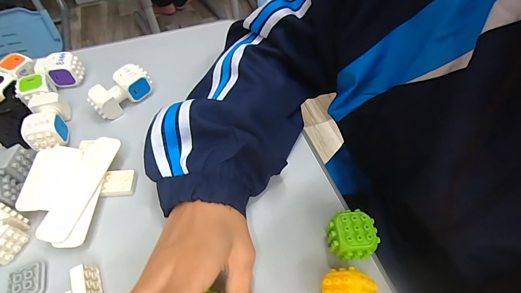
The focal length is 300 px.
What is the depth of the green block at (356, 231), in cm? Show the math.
Endpoints: (326, 238), (380, 238)
Actual span: about 4.5 cm
Span in the image = 380 - 326 = 54 px
Distance from the camera = focal length * actual span / span in the image = 300 * 4.5 / 54 = 25.0 cm
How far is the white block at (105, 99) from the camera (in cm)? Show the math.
Endpoints: (87, 97), (127, 97)
Actual span: about 4.6 cm
Span in the image = 127 - 87 = 40 px
Distance from the camera = focal length * actual span / span in the image = 300 * 4.6 / 40 = 34.5 cm
